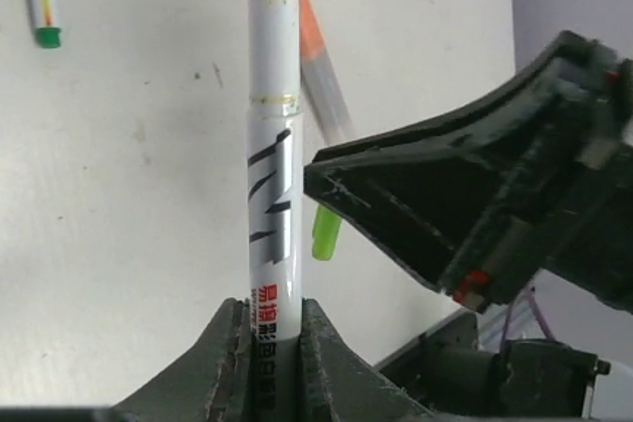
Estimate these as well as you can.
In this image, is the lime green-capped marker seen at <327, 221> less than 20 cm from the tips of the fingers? yes
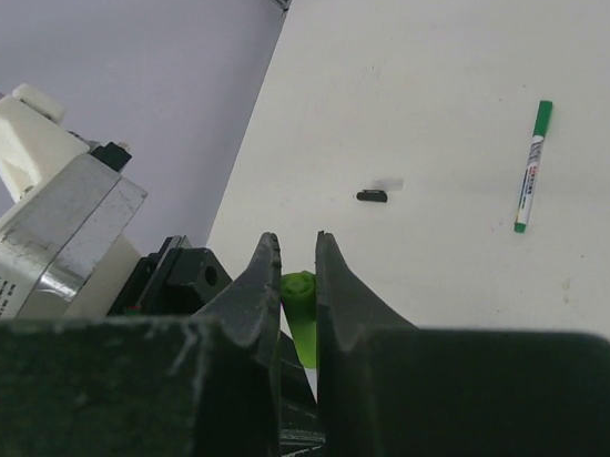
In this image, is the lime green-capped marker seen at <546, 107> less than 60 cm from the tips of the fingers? yes
